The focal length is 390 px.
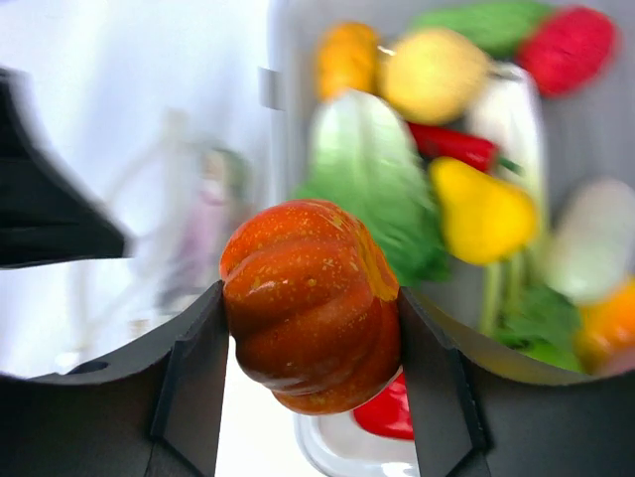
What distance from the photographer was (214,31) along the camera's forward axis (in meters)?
0.449

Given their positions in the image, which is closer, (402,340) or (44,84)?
(402,340)

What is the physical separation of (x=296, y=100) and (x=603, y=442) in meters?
0.326

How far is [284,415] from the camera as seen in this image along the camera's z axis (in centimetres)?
39.7

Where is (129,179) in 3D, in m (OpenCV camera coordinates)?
(-0.229, -0.076, 0.461)

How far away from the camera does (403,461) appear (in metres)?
0.295

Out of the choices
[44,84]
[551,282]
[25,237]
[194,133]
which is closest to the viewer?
[25,237]

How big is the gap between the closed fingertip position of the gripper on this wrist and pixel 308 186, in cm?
17.8

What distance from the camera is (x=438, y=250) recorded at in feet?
0.960

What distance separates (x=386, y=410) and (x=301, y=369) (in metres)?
0.218

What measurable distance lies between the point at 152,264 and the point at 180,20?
294 millimetres

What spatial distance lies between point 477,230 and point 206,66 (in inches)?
14.08

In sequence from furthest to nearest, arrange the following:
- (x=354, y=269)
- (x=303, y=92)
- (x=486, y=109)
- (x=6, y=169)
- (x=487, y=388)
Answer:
(x=303, y=92), (x=486, y=109), (x=6, y=169), (x=354, y=269), (x=487, y=388)

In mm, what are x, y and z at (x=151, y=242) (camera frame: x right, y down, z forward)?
(-197, 0, 447)

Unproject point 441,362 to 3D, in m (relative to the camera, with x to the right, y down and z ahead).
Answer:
(0.029, 0.029, 0.094)

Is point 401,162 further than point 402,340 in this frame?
Yes

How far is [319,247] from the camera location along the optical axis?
4.74 inches

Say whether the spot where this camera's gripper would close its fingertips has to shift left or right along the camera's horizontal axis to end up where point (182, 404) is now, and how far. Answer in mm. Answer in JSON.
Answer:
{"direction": "left", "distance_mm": 30}

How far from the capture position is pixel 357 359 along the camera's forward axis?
0.398 feet

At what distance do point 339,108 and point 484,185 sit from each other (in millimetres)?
129

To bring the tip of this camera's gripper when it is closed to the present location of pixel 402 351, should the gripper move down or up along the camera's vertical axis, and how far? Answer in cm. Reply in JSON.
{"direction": "down", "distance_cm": 1.9}

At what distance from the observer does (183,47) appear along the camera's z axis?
458mm

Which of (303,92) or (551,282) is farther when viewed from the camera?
(303,92)

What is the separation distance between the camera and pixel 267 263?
0.391ft

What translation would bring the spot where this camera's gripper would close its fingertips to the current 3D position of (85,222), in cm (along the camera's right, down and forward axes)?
(-14.3, -3.2, 8.8)

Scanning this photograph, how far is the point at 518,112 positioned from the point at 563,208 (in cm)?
10.0

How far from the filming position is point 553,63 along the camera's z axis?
1.016 feet
